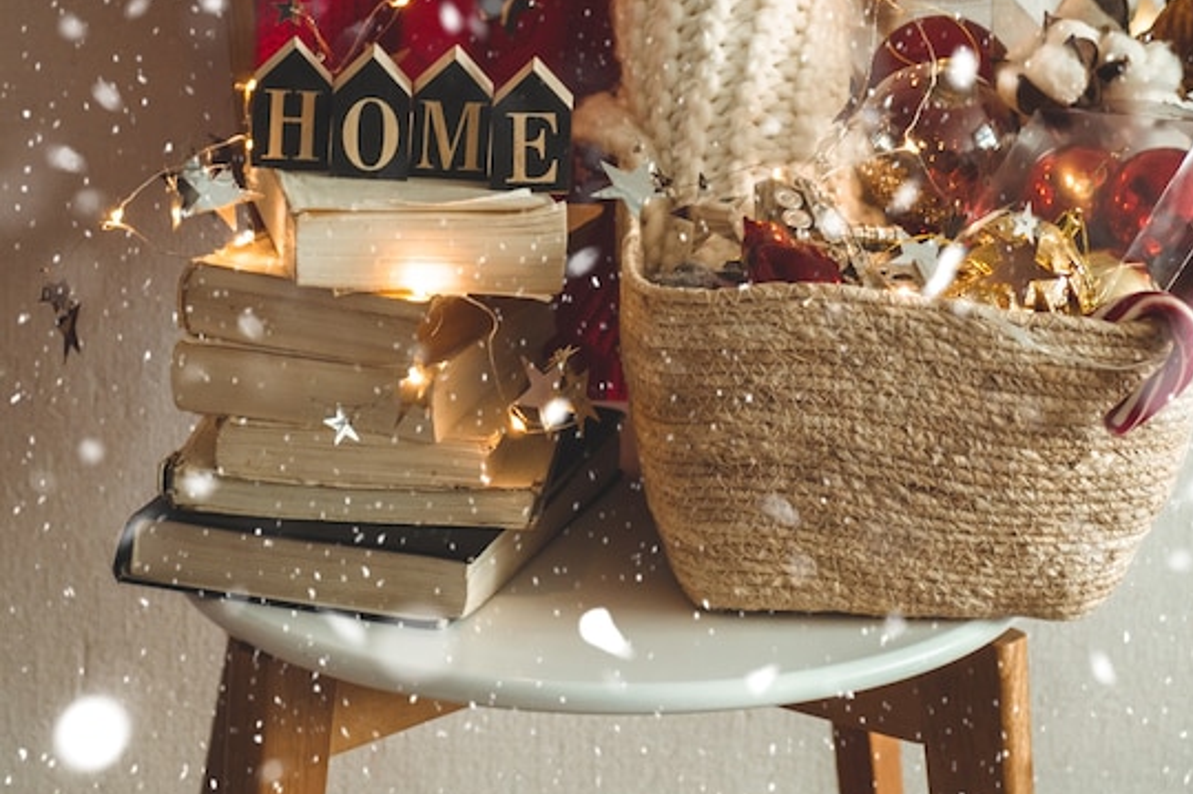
[request] Give me the depth of the wicker basket. In centimetres, please. No need to be exact. Number only.
[reply] 99
[request] how far apart the hardcover book seen at (353, 551) and the wicker basket seen at (893, 450)
In centimetres, please. No need to be exact. Number only.
[reply] 25
[request] If you measured the hardcover book seen at (353, 551) with a tape, what would you get along its longest side, in centimetres? No need to be exact. Number only.
[reply] 23
[request] What is the distance between the camera and the hardcover book seen at (353, 551), in centimetres? No need to be exact. Number only.
[reply] 102
